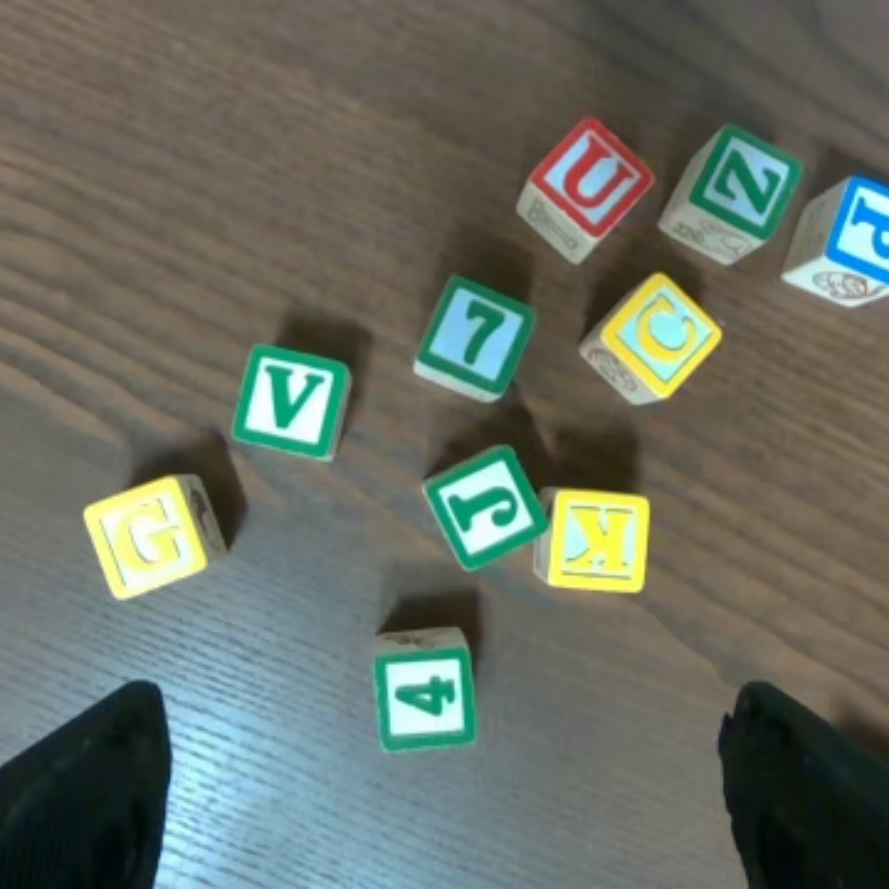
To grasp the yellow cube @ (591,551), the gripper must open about 3.2 centimeters.
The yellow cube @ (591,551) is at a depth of 25.0 centimeters.
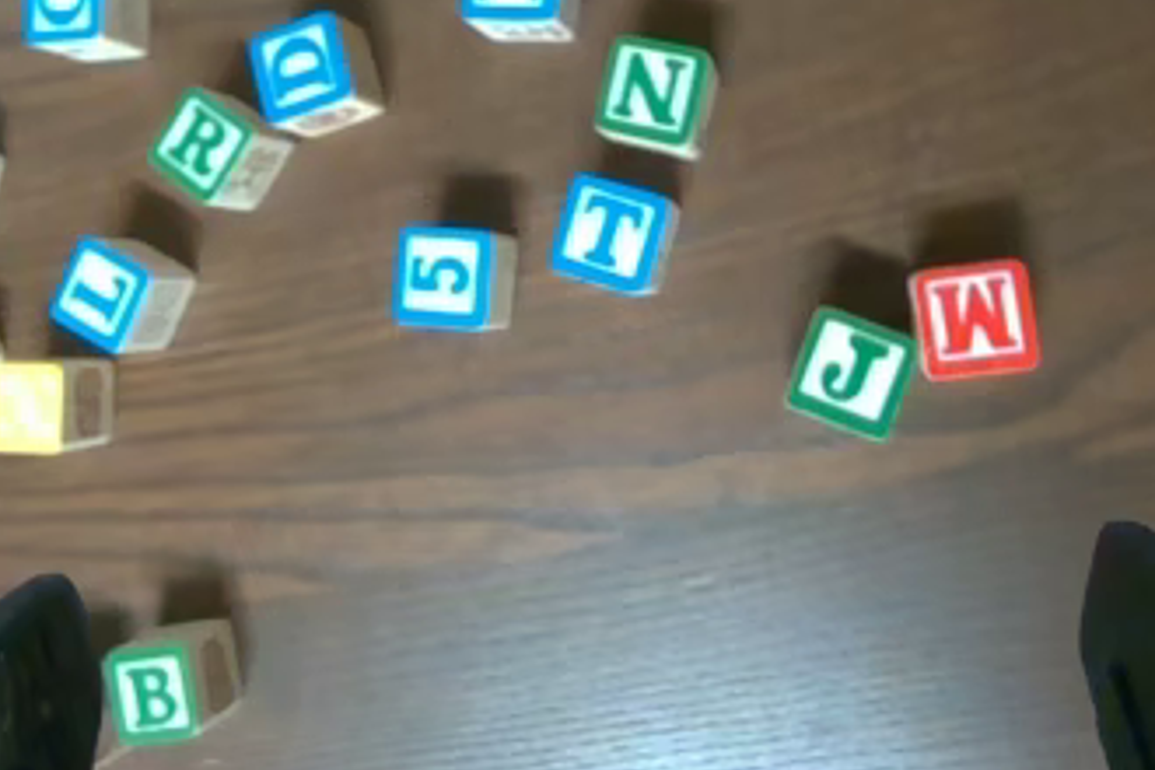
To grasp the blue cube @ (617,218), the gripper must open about 3.2 centimeters.
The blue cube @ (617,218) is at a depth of 33.8 centimeters.
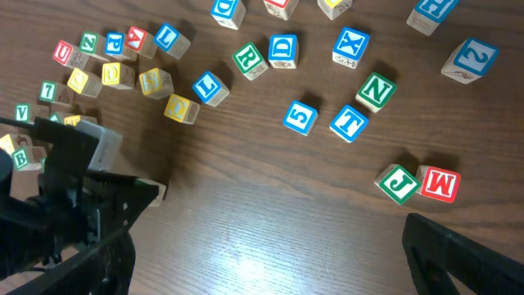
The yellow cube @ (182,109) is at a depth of 33.7 centimeters.
